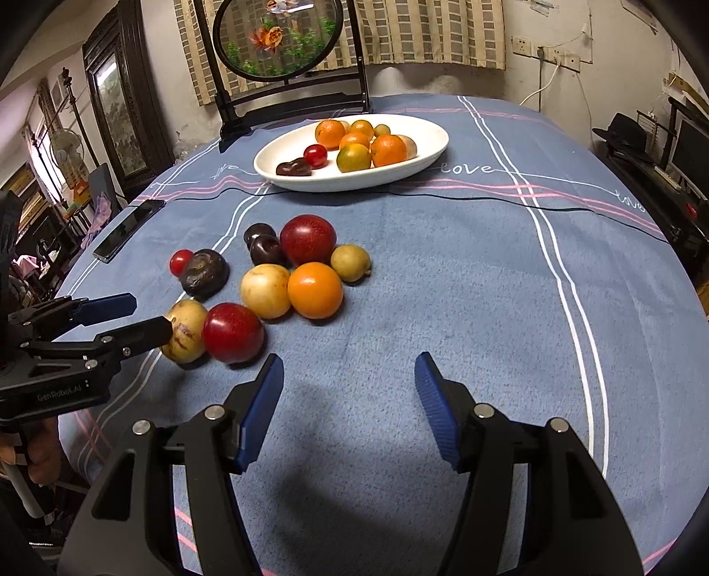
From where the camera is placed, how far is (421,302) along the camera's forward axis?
0.172m

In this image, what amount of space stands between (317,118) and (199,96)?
1.036 meters

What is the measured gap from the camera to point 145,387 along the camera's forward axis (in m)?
0.155

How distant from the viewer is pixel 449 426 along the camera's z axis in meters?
0.073

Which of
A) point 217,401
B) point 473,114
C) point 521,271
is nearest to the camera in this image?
point 217,401

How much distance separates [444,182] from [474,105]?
0.392 m

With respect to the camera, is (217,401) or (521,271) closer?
(217,401)

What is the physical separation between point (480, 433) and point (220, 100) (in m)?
0.741

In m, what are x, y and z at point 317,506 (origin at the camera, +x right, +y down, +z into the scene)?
(-0.016, 0.103, 0.098)

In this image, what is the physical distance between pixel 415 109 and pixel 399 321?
51.4 centimetres

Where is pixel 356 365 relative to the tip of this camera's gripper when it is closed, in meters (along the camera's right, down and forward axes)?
(0.002, 0.007, 0.021)

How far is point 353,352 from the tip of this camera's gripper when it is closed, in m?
0.027

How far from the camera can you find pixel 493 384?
4.96 inches

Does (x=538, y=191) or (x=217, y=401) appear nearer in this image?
(x=217, y=401)

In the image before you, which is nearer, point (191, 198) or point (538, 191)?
point (538, 191)

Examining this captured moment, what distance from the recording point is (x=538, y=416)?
106mm

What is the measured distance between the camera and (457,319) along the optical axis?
0.158 meters

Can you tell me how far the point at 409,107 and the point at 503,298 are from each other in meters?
0.520

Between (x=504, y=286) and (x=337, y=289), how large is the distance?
0.114 m

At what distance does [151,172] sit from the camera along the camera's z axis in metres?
1.231

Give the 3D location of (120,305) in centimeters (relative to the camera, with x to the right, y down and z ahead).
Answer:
(-18.3, 1.2, 15.9)

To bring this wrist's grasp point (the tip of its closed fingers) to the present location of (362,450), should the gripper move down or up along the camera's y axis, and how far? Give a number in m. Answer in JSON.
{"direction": "down", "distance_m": 0.043}

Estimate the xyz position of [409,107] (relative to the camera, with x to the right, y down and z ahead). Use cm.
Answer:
(12.8, -39.2, 48.5)

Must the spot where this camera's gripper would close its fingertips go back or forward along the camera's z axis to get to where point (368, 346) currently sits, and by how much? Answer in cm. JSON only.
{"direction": "forward", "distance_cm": 2.8}

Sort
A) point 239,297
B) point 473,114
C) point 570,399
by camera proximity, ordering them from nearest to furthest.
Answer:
point 570,399, point 239,297, point 473,114

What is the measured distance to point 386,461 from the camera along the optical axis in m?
0.111

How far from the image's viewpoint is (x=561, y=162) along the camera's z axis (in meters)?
0.266
